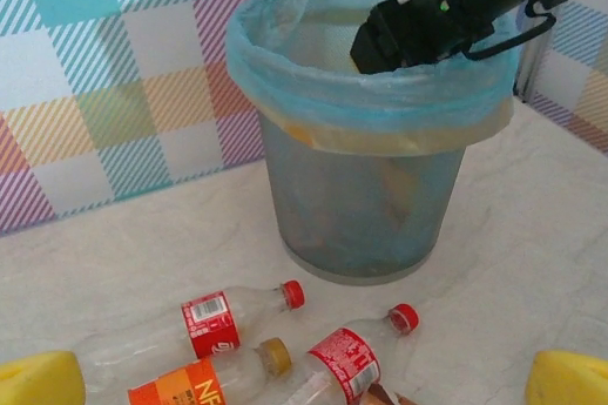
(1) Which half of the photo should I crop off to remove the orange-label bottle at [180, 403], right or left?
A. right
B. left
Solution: B.
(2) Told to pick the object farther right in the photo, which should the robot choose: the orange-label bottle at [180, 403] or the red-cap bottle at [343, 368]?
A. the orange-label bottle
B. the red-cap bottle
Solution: B.
